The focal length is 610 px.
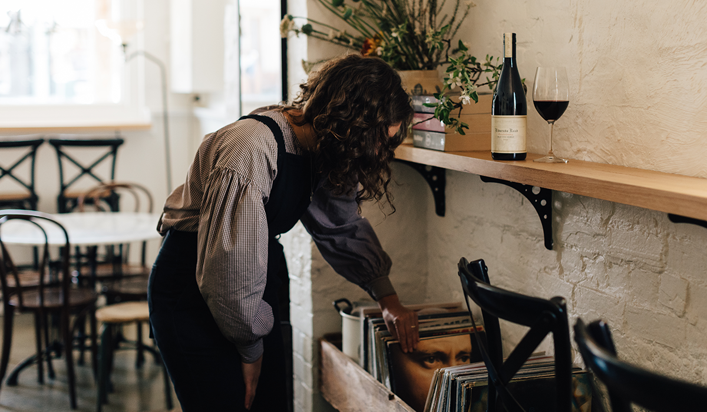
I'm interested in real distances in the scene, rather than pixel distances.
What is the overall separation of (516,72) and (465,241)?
0.71 m

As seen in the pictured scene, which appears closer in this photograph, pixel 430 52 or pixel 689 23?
pixel 689 23

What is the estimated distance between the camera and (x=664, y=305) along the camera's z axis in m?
1.28

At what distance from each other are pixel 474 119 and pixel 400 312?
0.57m

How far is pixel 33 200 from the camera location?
13.1 feet

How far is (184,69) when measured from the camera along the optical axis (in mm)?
4336

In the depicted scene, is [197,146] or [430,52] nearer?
[430,52]

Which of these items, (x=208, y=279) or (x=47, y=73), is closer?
(x=208, y=279)

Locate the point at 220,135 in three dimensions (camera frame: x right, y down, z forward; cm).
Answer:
(-30, -16, 137)

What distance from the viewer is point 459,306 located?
195 centimetres

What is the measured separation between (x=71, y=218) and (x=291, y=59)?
1958 mm

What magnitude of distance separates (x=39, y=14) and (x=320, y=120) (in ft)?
13.7

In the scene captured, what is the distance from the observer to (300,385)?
2357 mm

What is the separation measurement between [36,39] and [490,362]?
4.67m

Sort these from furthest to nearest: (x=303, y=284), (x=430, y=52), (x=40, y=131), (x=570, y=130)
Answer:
1. (x=40, y=131)
2. (x=303, y=284)
3. (x=430, y=52)
4. (x=570, y=130)

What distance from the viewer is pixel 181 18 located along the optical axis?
4.36m

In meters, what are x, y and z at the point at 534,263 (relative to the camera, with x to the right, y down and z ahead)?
(0.49, 0.16, 1.66)

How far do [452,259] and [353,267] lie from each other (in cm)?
44

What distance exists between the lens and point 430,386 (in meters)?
1.57

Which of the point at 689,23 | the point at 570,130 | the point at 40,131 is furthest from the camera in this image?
the point at 40,131

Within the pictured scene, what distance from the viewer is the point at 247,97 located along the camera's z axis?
9.73 feet

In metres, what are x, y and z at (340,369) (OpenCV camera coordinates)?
(-0.04, 0.53, 1.97)

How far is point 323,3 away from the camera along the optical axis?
2035mm
